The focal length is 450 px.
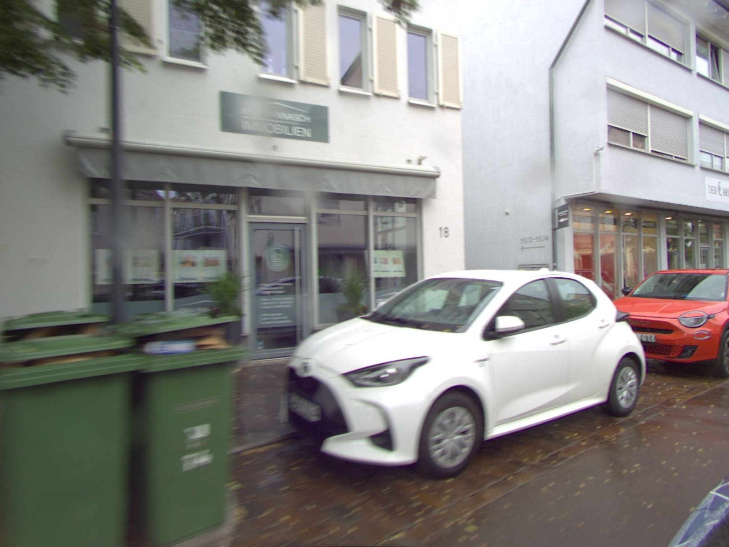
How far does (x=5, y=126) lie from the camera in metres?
5.76

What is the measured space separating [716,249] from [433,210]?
1347 cm

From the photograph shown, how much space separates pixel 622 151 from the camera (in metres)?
11.1

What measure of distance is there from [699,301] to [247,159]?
278 inches

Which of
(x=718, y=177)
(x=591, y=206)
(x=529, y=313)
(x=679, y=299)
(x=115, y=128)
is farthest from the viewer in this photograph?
(x=718, y=177)

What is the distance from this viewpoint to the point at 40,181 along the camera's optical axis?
5933 mm

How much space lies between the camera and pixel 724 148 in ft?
48.1

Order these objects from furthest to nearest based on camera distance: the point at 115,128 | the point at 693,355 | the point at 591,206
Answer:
1. the point at 591,206
2. the point at 693,355
3. the point at 115,128

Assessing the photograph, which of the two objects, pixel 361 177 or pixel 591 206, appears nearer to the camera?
pixel 361 177

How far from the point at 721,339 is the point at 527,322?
3752 mm

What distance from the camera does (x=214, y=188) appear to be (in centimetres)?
738

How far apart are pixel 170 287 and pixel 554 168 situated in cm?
943

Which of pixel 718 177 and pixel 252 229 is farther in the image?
pixel 718 177

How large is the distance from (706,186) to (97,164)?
1577 centimetres

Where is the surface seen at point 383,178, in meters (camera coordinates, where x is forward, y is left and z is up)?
(7.91, -0.32, 1.60)

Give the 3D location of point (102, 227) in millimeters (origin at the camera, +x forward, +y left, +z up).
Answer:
(13697, 7988, 1357)

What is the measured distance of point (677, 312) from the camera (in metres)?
6.52

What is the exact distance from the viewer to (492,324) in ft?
16.5

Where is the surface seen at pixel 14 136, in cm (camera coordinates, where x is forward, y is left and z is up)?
(582, 455, 171)

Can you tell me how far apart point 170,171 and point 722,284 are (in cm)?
897

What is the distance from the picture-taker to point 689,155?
43.6 ft

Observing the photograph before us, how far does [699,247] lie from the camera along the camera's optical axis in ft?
50.9

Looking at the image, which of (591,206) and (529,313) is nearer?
(529,313)
